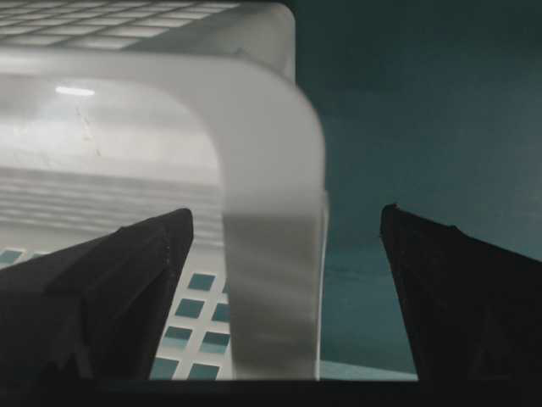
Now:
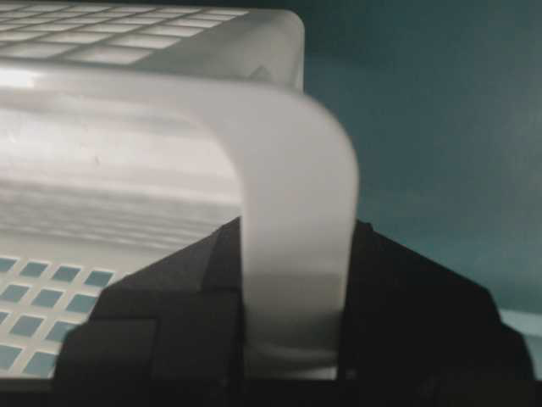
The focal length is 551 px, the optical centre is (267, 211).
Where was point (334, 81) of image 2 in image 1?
hidden
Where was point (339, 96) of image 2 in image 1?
hidden
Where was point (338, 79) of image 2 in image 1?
hidden
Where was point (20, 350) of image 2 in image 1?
out of view
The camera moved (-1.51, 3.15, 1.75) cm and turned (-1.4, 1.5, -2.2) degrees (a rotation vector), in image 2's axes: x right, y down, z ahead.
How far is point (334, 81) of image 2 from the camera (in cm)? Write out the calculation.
In image 1: hidden, so can't triangulate
Depth ≈ 20.3 cm
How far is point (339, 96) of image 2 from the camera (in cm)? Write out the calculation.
In image 1: hidden, so can't triangulate
Depth ≈ 20.6 cm
